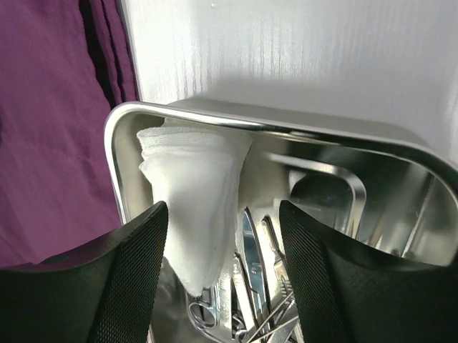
- Is the shiny steel tray at (286, 128) located at the right of the gripper, in this picture? (Y/N)
= Y.
- Give a pixel on a folded white gauze, and its distance along the optical axis in millimeters.
= (194, 194), 136 mm
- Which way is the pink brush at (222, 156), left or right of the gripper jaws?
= No pink brush visible.
